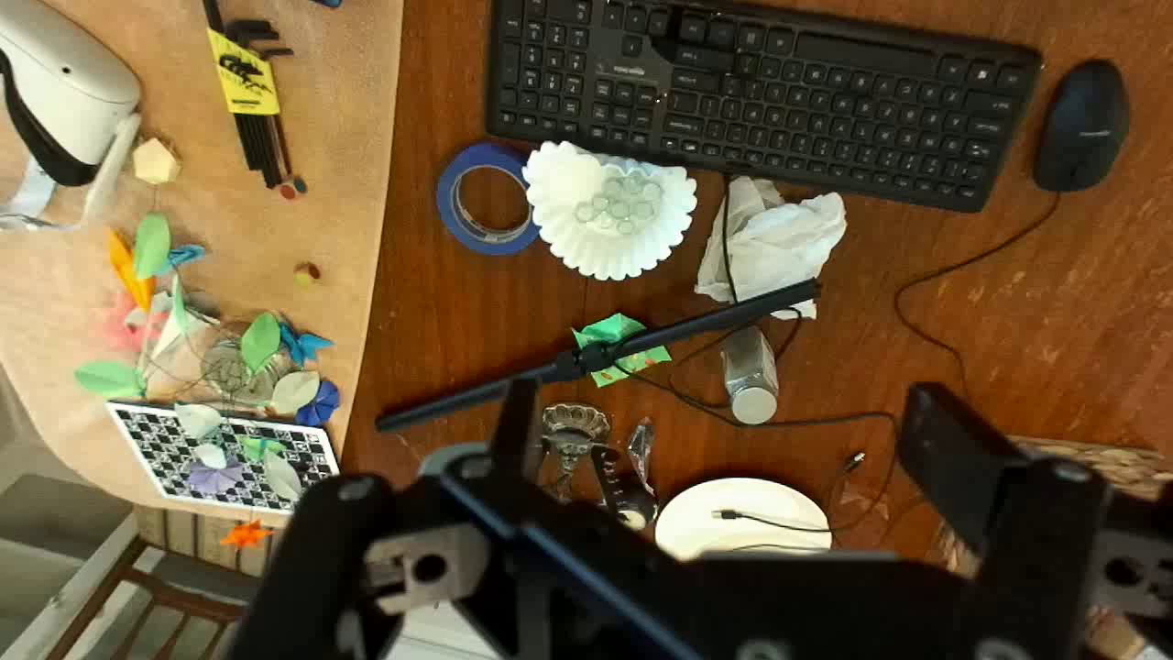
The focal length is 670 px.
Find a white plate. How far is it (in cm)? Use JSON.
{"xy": [741, 503], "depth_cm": 82.9}
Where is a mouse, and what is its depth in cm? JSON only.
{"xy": [1082, 123], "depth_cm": 54.3}
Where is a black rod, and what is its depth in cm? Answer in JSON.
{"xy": [687, 326], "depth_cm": 67.9}
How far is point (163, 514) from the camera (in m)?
1.615
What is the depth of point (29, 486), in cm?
191.0
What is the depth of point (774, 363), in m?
0.739
